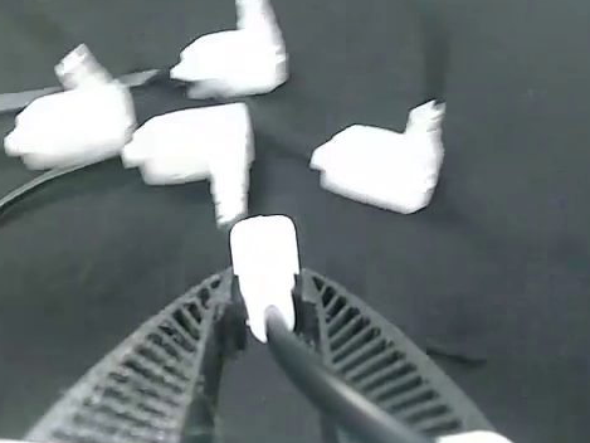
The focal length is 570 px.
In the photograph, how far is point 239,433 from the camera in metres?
0.225

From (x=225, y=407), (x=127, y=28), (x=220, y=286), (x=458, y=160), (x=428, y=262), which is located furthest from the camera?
(x=127, y=28)

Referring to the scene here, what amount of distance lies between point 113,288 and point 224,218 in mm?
57

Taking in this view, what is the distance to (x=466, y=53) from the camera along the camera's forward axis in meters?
0.323

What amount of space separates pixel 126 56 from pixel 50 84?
0.043 m

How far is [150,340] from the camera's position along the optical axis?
100mm

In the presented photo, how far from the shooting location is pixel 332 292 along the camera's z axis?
0.116 meters

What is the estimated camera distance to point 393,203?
274mm

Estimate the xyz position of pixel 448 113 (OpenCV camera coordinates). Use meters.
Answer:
(0.082, -0.057, 0.302)

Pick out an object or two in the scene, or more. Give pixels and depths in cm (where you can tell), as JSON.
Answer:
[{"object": "plugs", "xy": [196, 144], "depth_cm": 26.8}, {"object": "small white socket block", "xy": [263, 254]}]

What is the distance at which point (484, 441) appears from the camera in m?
0.077

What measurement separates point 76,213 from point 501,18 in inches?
10.38

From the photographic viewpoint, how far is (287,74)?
31.1 cm

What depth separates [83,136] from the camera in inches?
10.92

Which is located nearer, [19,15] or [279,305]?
[279,305]

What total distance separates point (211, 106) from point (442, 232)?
13.4 cm

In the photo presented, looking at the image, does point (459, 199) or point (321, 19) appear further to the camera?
point (321, 19)

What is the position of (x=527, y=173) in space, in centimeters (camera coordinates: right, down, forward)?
(11.7, -2.4, 28.6)
